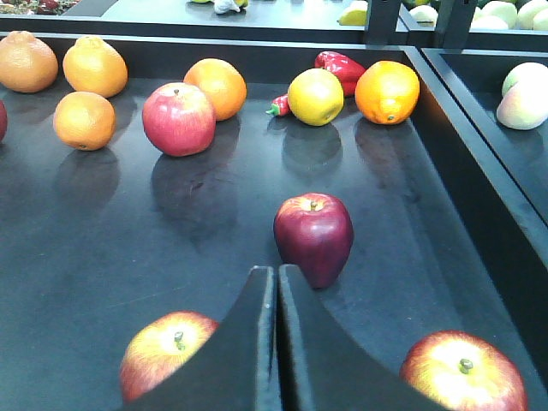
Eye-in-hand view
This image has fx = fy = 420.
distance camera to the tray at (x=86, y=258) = 434 mm
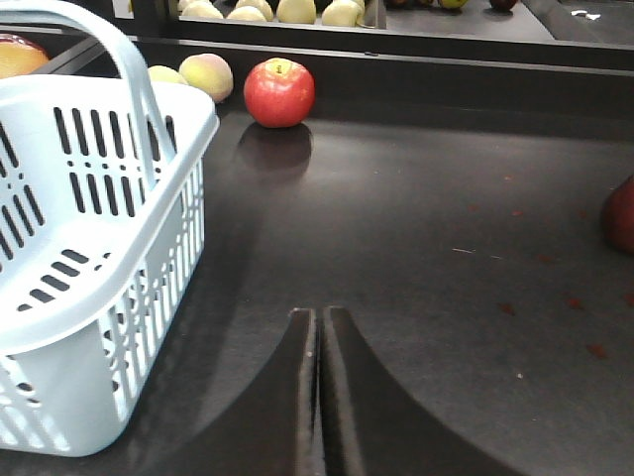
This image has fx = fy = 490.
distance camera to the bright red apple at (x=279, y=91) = 659 mm
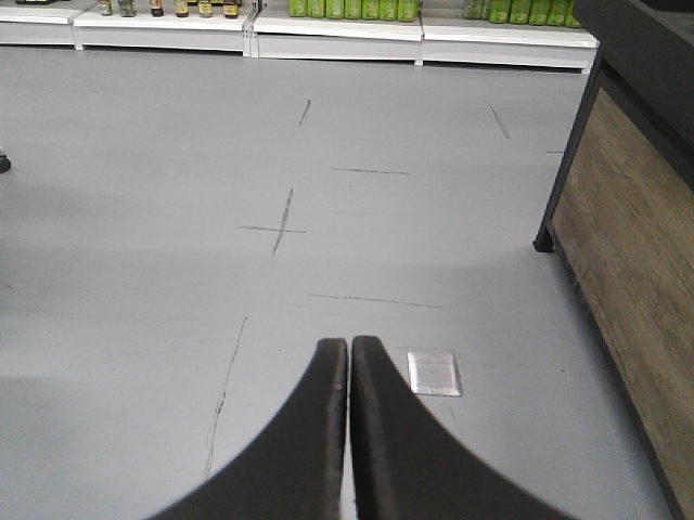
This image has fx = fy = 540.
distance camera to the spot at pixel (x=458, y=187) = 1956 mm
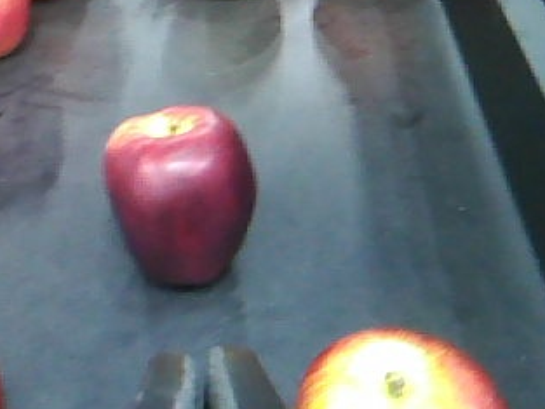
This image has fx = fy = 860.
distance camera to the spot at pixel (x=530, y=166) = 467 mm
